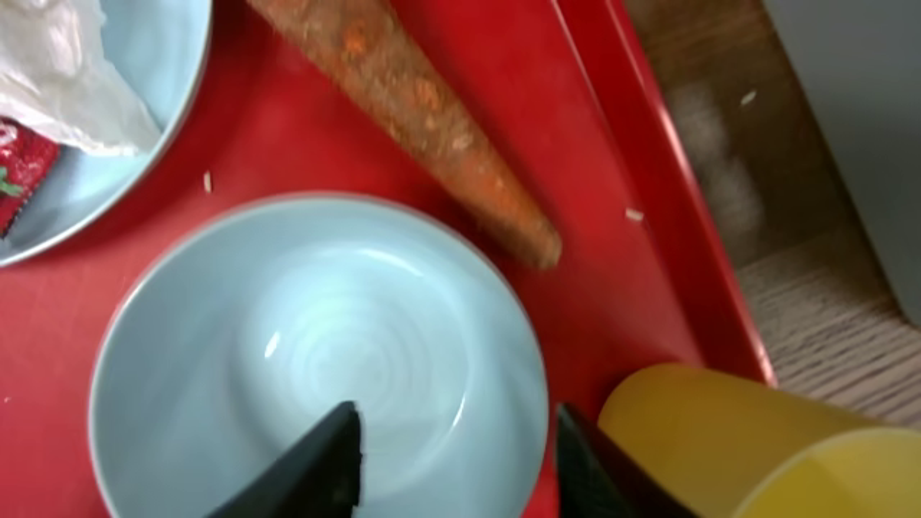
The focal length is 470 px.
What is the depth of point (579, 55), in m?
0.17
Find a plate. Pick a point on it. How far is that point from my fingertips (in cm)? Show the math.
Where the fingertips would meet: pixel (456, 425), depth ≈ 9.5 cm
Plate: pixel (327, 302), depth ≈ 16.4 cm
Ahead = object depth − fingertip depth = 16.4 − 9.5 = 6.9 cm
Right of the fingertips ≈ -4.6 cm
Down from the fingertips ≈ -1.9 cm
Straight-line distance = √(ahead² + right² + down²) = √(6.9² + (-4.6)² + (-1.9)²) = 8.5 cm
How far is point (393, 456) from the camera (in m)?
0.17
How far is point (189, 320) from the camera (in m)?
0.14
